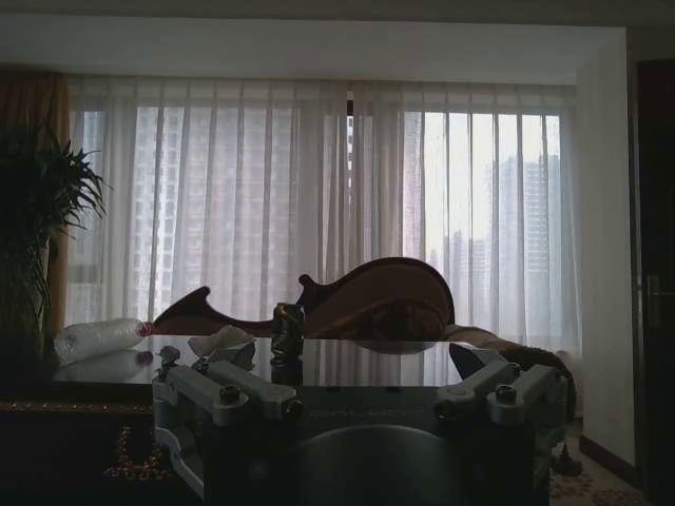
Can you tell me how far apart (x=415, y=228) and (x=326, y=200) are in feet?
2.054

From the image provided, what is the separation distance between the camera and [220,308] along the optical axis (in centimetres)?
272.2

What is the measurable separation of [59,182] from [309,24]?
4.859 feet

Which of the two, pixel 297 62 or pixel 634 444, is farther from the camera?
pixel 297 62

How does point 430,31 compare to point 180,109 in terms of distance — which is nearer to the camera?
point 430,31

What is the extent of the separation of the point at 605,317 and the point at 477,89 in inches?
67.37

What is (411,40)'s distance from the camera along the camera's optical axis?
2.112 m

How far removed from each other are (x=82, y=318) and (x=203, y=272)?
853 mm

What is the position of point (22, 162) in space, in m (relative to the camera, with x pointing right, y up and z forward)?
(-1.448, 0.435, 1.896)

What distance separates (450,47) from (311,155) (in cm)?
107.6

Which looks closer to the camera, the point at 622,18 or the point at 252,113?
the point at 622,18

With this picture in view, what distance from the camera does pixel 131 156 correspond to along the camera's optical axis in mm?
2785

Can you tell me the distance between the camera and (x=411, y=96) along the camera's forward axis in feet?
9.349

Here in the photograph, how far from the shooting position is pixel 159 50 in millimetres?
2276

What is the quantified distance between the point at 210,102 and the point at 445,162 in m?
1.660

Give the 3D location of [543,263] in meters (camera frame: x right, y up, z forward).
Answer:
(1.417, -0.047, 2.772)

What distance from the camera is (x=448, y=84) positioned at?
2.853 m

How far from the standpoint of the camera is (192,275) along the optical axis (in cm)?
273.3

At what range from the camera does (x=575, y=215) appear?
2.787 meters

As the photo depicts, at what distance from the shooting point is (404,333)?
186.4 cm

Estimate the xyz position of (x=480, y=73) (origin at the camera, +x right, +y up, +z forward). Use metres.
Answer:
(0.893, 1.116, 2.496)
